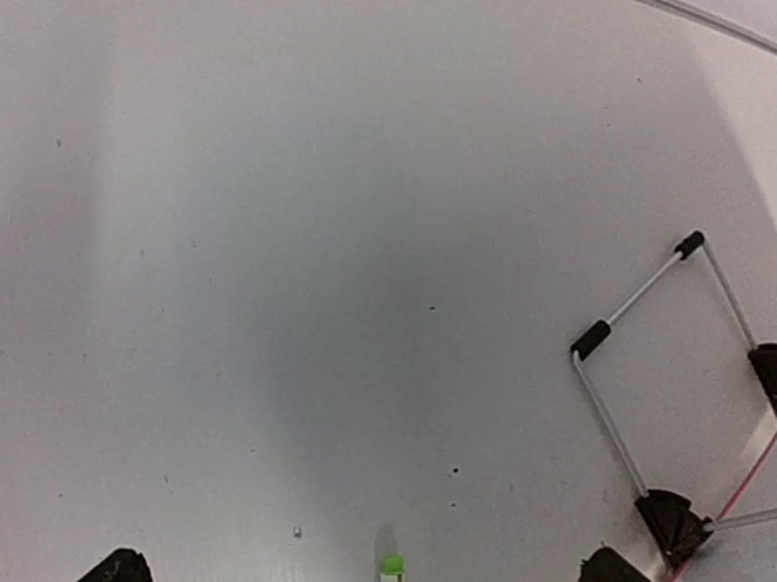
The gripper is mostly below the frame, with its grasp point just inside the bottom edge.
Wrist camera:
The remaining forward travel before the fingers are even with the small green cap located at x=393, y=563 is 103 mm.
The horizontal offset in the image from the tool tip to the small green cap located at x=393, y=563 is 10 mm right.
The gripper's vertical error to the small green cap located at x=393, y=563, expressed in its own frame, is 130 mm down.
